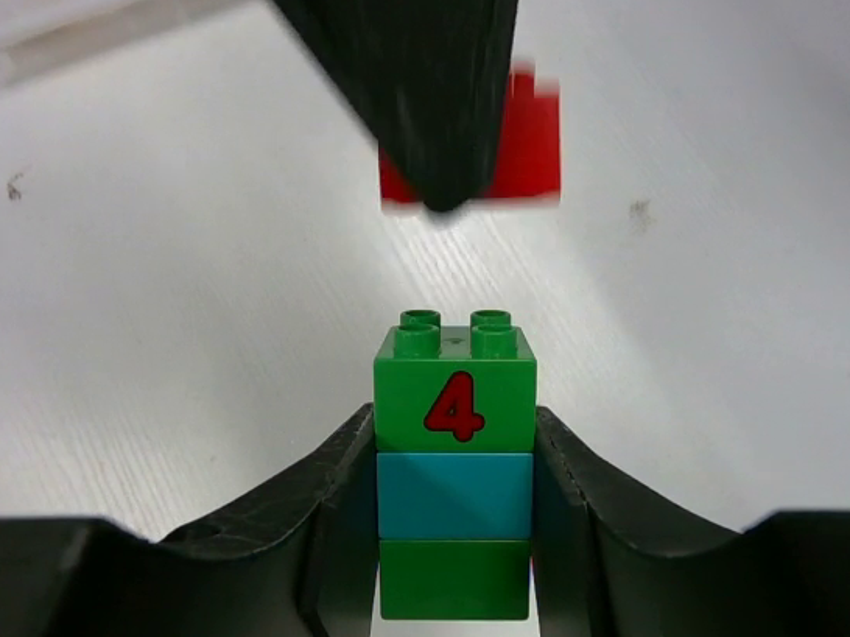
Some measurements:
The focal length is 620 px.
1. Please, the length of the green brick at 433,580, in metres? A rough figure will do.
0.03 meters
